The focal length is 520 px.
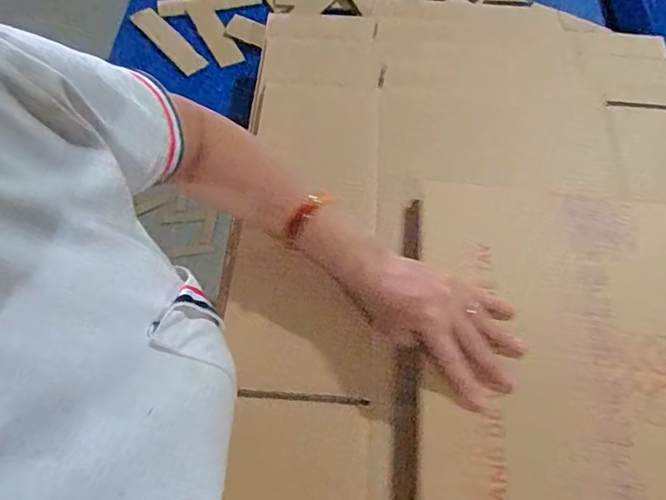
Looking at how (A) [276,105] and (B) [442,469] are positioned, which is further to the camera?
(A) [276,105]

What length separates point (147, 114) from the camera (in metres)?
0.37

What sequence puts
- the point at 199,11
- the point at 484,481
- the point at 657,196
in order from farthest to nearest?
1. the point at 199,11
2. the point at 657,196
3. the point at 484,481

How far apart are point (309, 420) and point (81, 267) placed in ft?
0.85

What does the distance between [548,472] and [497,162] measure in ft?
1.04

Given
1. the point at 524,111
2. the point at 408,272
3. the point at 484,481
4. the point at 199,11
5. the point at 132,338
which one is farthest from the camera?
the point at 199,11

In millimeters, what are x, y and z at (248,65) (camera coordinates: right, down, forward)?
(-122, -267, 758)

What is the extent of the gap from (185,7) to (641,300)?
736mm

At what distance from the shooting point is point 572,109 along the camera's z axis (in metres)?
0.62

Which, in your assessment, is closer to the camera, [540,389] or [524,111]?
[540,389]

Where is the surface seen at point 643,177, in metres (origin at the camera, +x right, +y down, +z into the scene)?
(0.331, -0.077, 0.553)

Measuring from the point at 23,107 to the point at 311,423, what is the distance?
322mm

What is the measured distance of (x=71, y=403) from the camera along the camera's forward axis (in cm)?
24.1

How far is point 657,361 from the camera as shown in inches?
17.43

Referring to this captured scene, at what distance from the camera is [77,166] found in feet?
0.92

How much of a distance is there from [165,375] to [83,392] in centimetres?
5.0

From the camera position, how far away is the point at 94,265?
0.884 feet

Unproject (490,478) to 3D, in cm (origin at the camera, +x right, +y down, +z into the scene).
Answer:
(11.9, 17.3, 39.5)

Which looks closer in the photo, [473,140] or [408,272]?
[408,272]

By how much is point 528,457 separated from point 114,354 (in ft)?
1.03

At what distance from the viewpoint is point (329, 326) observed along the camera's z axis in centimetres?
48.0

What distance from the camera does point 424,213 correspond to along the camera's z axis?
53.2cm

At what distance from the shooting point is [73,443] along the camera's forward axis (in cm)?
23.9
